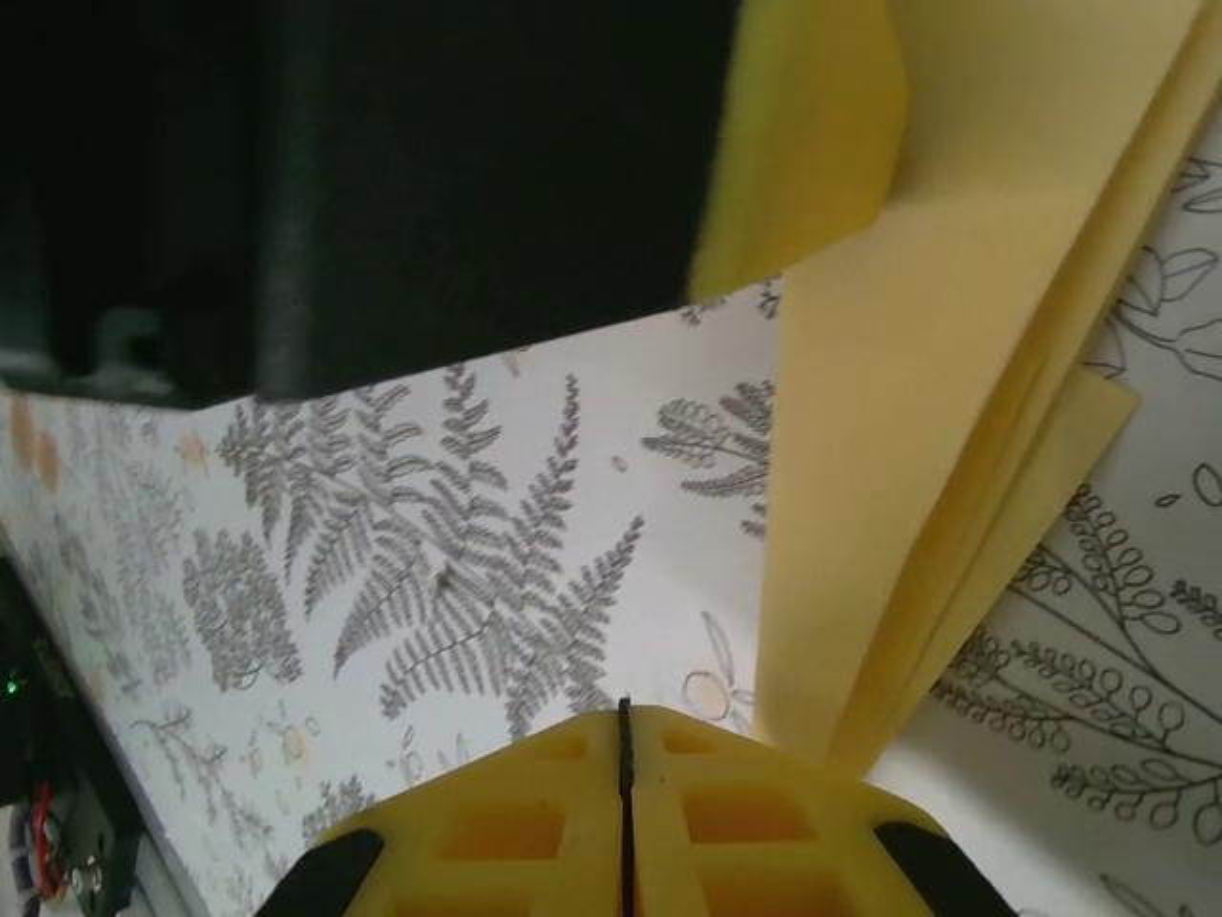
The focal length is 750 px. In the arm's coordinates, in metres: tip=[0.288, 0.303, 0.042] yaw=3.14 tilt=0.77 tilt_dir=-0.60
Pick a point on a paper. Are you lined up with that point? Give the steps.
Paper: pixel (898, 354)
Where the gripper would land if lowered vertically: (743, 678)
Error right in the picture ~ 0.025 m
Error up in the picture ~ 0.048 m
Picture right, in the arm's axes = (cos(yaw), sin(yaw)) = (cos(3.14), sin(3.14)) = (-1.000, 0.002)
Picture up, in the arm's axes = (-sin(yaw), cos(yaw)) = (-0.002, -1.000)
Move = error right * picture right + error up * picture up = 0.025 * (-1.000, 0.002) + 0.048 * (-0.002, -1.000) = (-0.025, -0.048) m
Target = tip + move = (0.288, 0.303) + (-0.025, -0.048) = (0.263, 0.255) m
Distance to move = sqrt((-0.025)**2 + (-0.048)**2) = 0.054 m
Lined up (within 0.02 m)? 0.054 >= 0.02, so no
